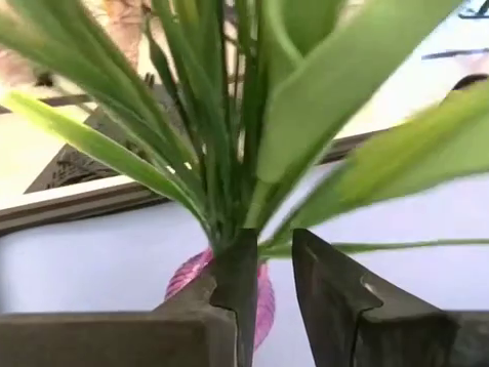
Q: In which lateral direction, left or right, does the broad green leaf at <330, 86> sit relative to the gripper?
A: right
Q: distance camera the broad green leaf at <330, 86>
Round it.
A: 10 cm
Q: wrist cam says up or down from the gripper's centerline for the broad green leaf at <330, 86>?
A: up
